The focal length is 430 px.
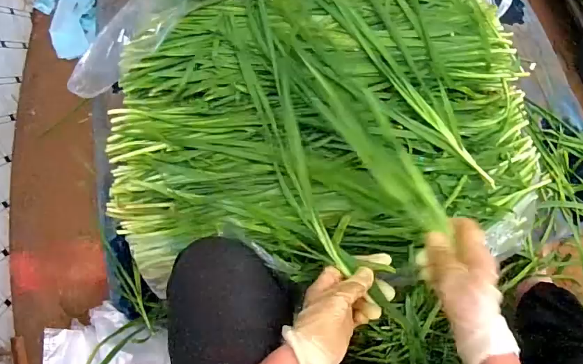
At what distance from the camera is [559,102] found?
0.765m

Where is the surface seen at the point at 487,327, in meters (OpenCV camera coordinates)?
(0.173, 0.127, 0.334)

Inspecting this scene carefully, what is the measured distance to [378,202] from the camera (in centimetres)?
48.3

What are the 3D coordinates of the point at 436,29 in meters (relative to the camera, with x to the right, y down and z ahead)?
(0.194, -0.217, 0.546)

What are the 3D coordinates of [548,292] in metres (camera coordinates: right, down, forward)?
(0.428, 0.177, 0.608)

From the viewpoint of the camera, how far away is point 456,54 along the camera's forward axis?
1.740 feet

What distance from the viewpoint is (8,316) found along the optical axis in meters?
0.770

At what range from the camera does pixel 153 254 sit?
1.694 ft

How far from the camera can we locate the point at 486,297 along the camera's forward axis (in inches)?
13.82

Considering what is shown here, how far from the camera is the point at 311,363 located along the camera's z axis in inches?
14.65

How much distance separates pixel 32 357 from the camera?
2.537 feet

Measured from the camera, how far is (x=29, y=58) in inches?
38.99
